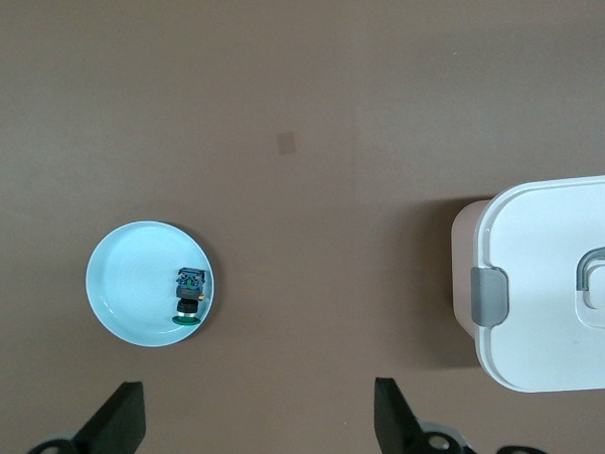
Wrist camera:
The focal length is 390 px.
- What forward advance puts the fingertips level with the grey clip at pixel (489, 282)?
1: 25.2 cm 2: 85.3 cm 3: 46.4 cm 4: 13.7 cm
- 1: 25.2 cm
- For alignment with the grey clip at pixel (489, 282), what lateral step should the arm take?
1: 22.8 cm to the left 2: 22.8 cm to the right
- 2: 22.8 cm to the right
